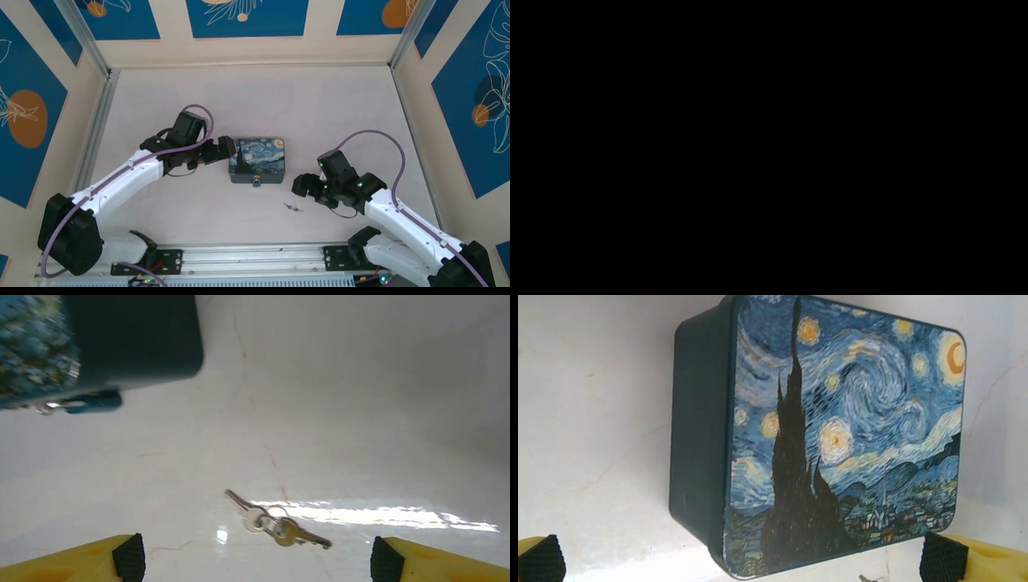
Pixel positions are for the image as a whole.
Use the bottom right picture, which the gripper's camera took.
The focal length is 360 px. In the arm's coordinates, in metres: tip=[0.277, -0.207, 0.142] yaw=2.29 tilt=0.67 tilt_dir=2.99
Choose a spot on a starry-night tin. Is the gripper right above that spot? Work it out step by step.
Starry-night tin: pixel (826, 429)
Going straight down, the gripper lands at: (621, 476)
Error right in the image ≈ 0.078 m
Error up in the image ≈ 0.026 m
Image right, in the arm's axes = (cos(yaw), sin(yaw)) = (cos(2.29), sin(2.29)) = (-0.659, 0.752)
Image up, in the arm's axes = (-sin(yaw), cos(yaw)) = (-0.752, -0.659)
Move = error right × image right + error up × image up = 0.078 × (-0.659, 0.752) + 0.026 × (-0.752, -0.659) = (-0.071, 0.042) m
New position = tip + move = (0.277, -0.207) + (-0.071, 0.042) = (0.206, -0.165) m
Distance to move = √((-0.071)² + 0.042²) = 0.082 m
Lined up (within 0.02 m)? 0.082 ≥ 0.02, so no
